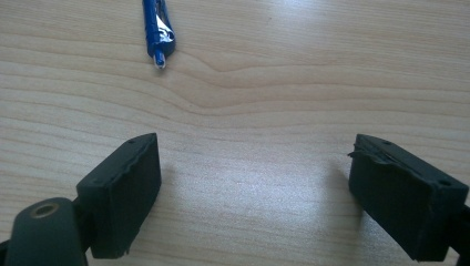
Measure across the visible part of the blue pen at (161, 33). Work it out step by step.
True size ≈ 1.5 cm
Edges: (147, 35), (173, 32)
Size in the image = sqrt((173 - 147)^2 + (35 - 32)^2) = 26 px
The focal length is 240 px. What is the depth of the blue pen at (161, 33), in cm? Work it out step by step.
Depth = focal length * true size / size in the image = 240 * 1.5 / 26 = 13.8 cm
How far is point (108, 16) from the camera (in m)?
0.155
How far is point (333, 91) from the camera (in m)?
0.127
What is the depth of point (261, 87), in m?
0.128
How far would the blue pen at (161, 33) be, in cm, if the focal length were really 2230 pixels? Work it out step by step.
Depth = focal length * true size / size in the image = 2230 * 1.5 / 26 = 128.7 cm
